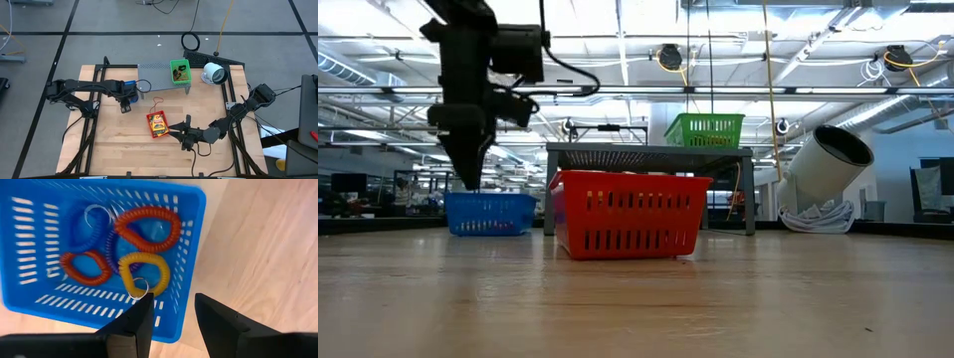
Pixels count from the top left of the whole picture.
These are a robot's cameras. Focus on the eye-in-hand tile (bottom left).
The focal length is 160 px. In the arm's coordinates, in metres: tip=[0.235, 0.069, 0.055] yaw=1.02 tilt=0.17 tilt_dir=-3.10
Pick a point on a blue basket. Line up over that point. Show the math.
Blue basket: at (191, 238)
Where the gripper would land: (175, 290)
Offset right in the image ~ 0.011 m
Offset up in the image ~ 0.040 m
Image right, in the arm's axes = (cos(yaw), sin(yaw)) = (cos(1.02), sin(1.02)) = (0.523, 0.852)
Image up, in the arm's axes = (-sin(yaw), cos(yaw)) = (-0.852, 0.523)
Move = offset right * image right + offset up * image up = 0.011 * (0.523, 0.852) + 0.040 * (-0.852, 0.523) = (-0.028, 0.030) m
Target = tip + move = (0.235, 0.069) + (-0.028, 0.030) = (0.207, 0.099) m
Length of the move = sqrt((-0.028)**2 + 0.030**2) = 0.041 m
Lined up before the move (within 0.02 m)? 0.041 >= 0.02, so no
